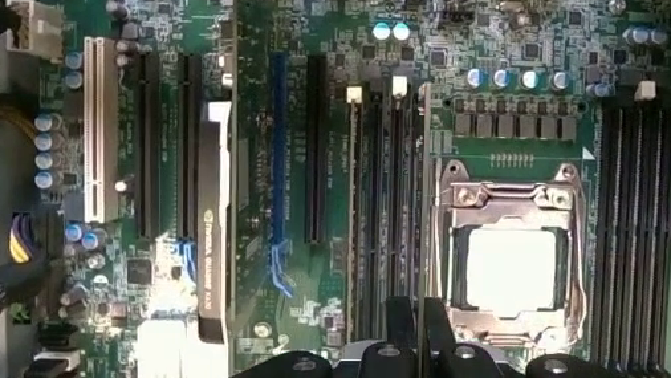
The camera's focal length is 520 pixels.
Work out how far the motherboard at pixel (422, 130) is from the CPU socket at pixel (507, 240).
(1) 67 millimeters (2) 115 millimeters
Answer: (1) 67 millimeters
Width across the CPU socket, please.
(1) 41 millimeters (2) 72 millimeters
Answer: (2) 72 millimeters
